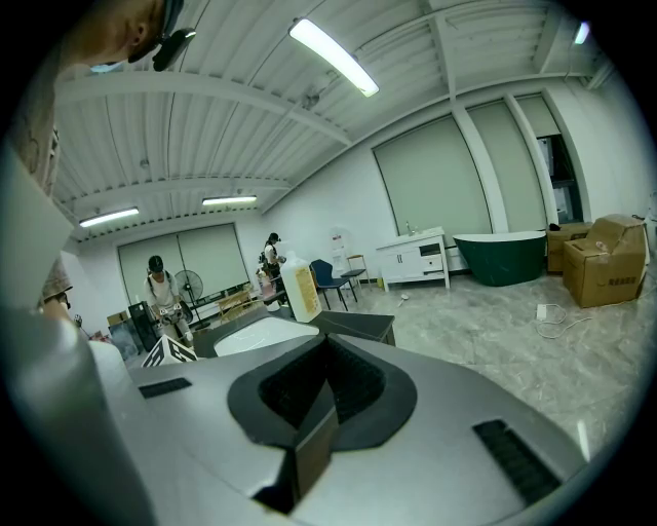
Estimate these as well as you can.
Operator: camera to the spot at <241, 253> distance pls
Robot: It's about 4.50 m away.
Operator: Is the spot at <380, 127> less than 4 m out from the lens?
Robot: yes
